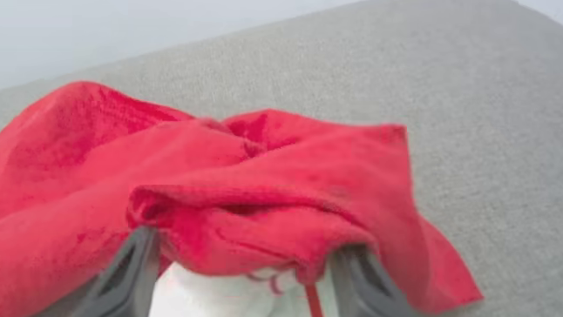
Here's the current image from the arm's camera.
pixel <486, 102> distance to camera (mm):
292
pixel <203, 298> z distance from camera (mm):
133
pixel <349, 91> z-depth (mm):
315
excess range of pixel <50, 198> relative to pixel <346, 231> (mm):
96
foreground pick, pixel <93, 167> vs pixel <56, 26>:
pixel <93, 167>
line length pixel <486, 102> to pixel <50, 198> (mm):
267
